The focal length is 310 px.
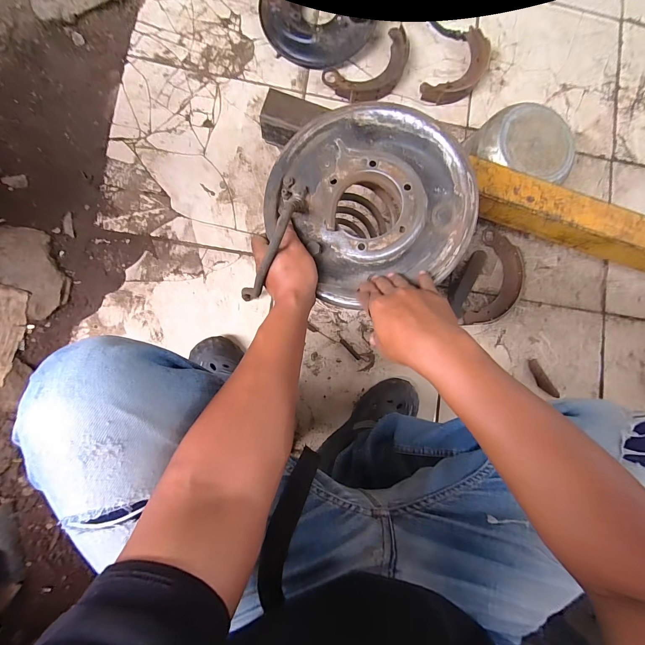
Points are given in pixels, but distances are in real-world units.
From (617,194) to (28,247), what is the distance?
52.95 inches

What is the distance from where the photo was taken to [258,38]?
71.7cm

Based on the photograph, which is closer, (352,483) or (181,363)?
(181,363)

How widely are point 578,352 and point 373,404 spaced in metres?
0.537

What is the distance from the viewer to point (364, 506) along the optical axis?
358 millimetres

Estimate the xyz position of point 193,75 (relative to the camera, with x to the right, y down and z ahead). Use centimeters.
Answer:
(-29.1, -55.6, 70.6)

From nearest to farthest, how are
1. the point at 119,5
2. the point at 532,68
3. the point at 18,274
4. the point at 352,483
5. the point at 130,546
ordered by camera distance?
the point at 130,546 → the point at 352,483 → the point at 18,274 → the point at 119,5 → the point at 532,68

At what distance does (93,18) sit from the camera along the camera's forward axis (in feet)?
2.202

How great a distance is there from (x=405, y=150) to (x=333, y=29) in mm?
510

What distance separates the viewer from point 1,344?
60.6 cm

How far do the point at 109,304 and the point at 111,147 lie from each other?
0.338 metres

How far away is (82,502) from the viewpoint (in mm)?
221

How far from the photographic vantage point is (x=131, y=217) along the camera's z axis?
2.203 feet

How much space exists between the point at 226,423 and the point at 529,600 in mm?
369

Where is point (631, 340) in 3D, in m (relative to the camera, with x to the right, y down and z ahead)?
(0.761, 0.045, 0.771)

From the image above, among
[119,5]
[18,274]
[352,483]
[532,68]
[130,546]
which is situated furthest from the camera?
[532,68]

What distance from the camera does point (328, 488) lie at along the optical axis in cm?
36.1

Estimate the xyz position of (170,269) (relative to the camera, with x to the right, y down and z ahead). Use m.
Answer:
(-0.326, -0.114, 0.672)

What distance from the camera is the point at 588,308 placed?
768mm

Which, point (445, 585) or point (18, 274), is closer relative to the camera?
point (445, 585)

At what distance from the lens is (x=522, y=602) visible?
0.327 meters

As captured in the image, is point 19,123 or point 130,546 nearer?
point 130,546

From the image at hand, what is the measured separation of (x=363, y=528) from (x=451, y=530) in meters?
0.094
